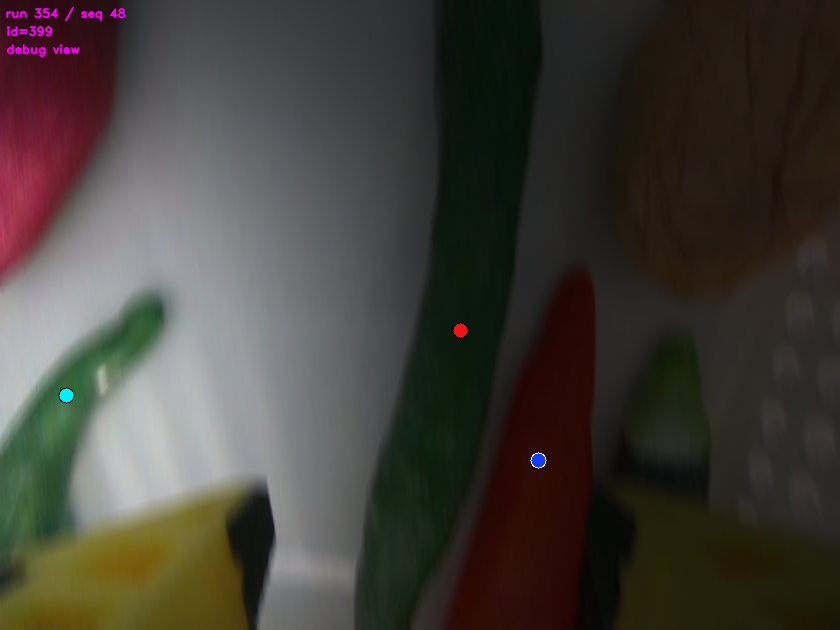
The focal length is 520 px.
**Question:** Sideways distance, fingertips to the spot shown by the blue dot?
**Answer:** Right: 30 millimeters.

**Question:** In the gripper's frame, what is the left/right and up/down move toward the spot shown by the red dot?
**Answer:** Right: 8 millimeters, up: 13 millimeters.

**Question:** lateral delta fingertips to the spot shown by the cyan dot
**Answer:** Left: 102 millimeters.

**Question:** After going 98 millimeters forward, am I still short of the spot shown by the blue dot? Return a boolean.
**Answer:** False

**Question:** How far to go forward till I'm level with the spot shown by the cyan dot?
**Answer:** 51 millimeters.

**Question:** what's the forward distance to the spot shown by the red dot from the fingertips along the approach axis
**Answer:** 45 millimeters.

